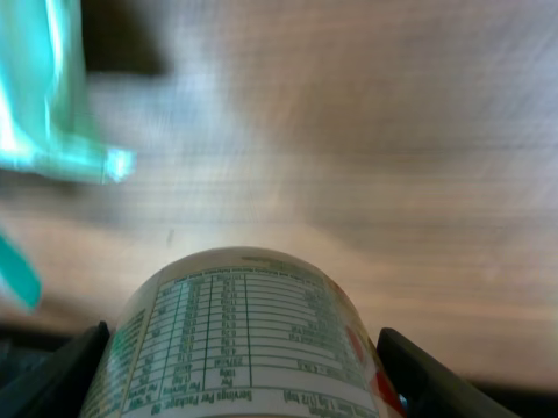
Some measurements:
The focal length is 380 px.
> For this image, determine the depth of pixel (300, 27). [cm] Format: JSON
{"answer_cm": 8.8}
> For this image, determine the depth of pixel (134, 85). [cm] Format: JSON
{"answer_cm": 10.6}
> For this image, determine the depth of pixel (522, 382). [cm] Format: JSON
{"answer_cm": 26.1}
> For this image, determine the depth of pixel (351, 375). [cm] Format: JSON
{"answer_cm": 6.9}
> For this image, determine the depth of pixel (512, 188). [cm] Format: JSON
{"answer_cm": 12.0}
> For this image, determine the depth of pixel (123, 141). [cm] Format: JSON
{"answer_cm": 12.6}
